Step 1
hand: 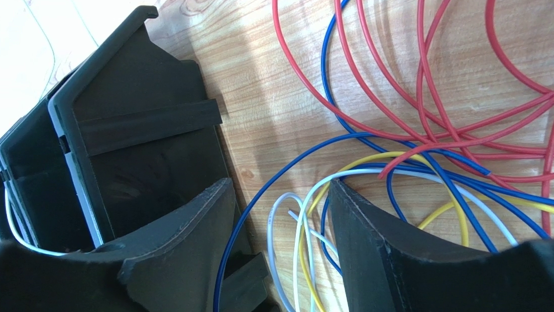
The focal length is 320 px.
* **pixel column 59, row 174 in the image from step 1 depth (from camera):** 8.4 in
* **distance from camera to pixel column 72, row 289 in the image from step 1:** 1.8 in
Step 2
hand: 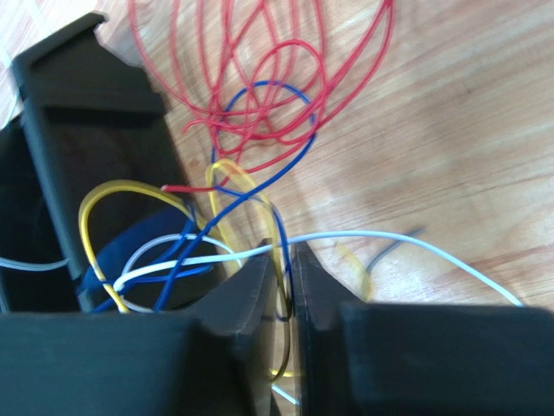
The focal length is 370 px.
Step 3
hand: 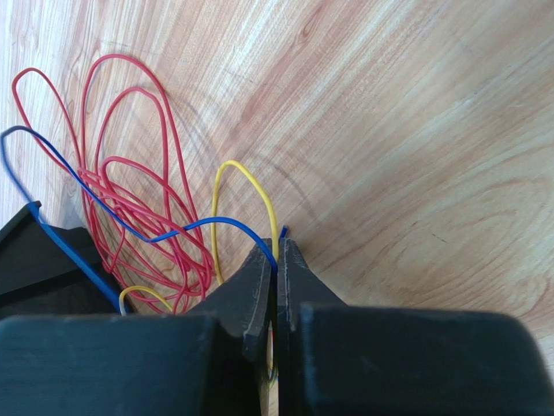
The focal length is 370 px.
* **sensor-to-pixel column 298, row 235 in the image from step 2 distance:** 7.5 in
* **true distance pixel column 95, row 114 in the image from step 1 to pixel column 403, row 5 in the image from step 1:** 4.9 in
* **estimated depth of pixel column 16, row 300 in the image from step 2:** 9.0 in
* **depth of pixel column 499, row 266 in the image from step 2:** 5.4 in
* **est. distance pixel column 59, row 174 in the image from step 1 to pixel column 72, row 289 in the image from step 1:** 8.0 in
